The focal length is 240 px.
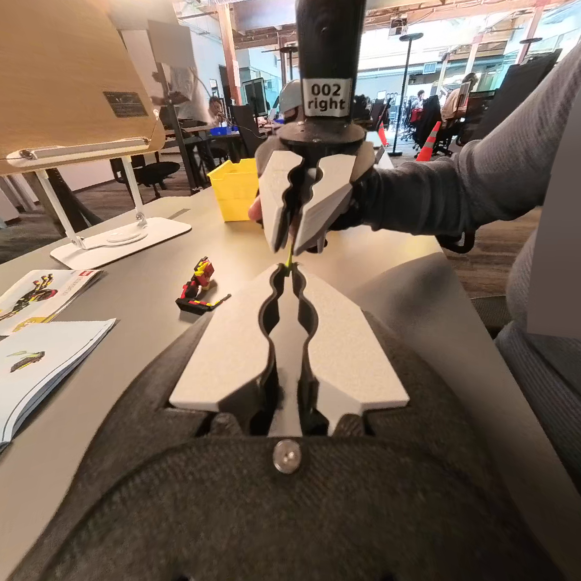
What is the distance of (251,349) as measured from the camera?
80mm

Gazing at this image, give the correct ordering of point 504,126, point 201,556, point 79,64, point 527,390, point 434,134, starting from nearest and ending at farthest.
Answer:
point 201,556, point 527,390, point 504,126, point 79,64, point 434,134

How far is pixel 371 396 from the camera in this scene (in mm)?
66

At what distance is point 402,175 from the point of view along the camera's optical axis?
0.306 meters

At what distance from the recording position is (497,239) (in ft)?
6.395

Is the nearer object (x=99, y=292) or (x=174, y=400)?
(x=174, y=400)

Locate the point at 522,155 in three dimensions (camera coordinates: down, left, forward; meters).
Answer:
(-0.144, -0.247, 0.259)

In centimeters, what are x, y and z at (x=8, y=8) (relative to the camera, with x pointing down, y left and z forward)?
(-38.5, 38.5, 33.3)

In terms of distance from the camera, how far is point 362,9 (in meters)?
0.155

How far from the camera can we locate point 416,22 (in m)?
4.892

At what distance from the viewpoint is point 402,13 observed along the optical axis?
4815mm

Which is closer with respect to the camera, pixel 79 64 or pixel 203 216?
pixel 79 64

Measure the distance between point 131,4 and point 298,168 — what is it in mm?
973

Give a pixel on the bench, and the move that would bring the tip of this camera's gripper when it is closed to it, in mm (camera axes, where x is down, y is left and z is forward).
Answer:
(151, 283), offset (4, 206, 208)

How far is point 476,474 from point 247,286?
0.307 ft

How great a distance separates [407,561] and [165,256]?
1.539ft

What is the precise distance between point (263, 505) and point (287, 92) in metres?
2.058

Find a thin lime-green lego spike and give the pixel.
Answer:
[289,260]

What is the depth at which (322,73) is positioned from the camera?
18.8 cm
